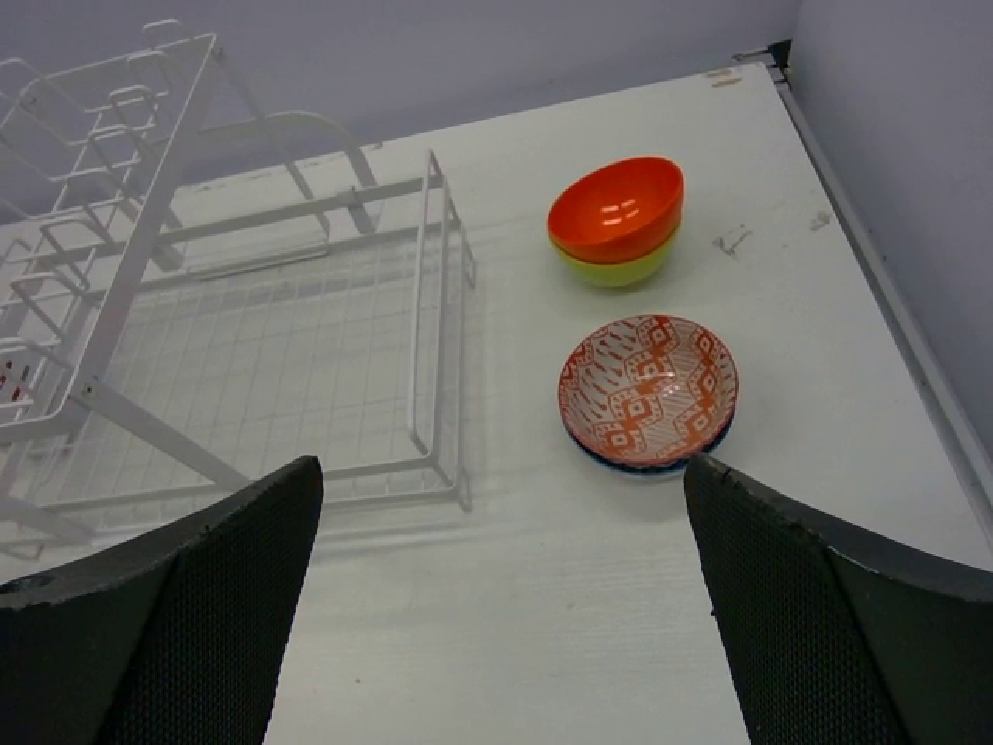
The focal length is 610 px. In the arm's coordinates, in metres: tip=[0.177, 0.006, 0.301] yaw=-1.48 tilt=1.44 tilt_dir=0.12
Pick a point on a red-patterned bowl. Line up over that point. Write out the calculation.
Red-patterned bowl: at (649, 384)
Where the gripper would land: (606, 647)
Error right in the picture: about 0.048 m
Error up in the picture: about 0.176 m
Picture right, in the arm's axes = (cos(yaw), sin(yaw)) = (cos(-1.48), sin(-1.48)) = (0.091, -0.996)
Picture up, in the arm's axes = (-sin(yaw), cos(yaw)) = (0.996, 0.091)
Move = error right * picture right + error up * picture up = 0.048 * (0.091, -0.996) + 0.176 * (0.996, 0.091) = (0.180, -0.032) m
Target = tip + move = (0.177, 0.006) + (0.180, -0.032) = (0.357, -0.026) m
Length of the move = sqrt(0.180^2 + (-0.032)^2) = 0.183 m
Lined up before moving (within 0.02 m)? 0.183 >= 0.02, so no
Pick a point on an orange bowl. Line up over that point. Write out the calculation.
Orange bowl: at (618, 213)
Where the gripper would land: (606, 647)
Error right in the picture: about 0.043 m
Error up in the picture: about 0.339 m
Picture right, in the arm's axes = (cos(yaw), sin(yaw)) = (cos(-1.48), sin(-1.48)) = (0.091, -0.996)
Picture up, in the arm's axes = (-sin(yaw), cos(yaw)) = (0.996, 0.091)
Move = error right * picture right + error up * picture up = 0.043 * (0.091, -0.996) + 0.339 * (0.996, 0.091) = (0.342, -0.012) m
Target = tip + move = (0.177, 0.006) + (0.342, -0.012) = (0.519, -0.006) m
Length of the move = sqrt(0.342^2 + (-0.012)^2) = 0.342 m
Lined up before moving (within 0.02 m)? 0.342 >= 0.02, so no
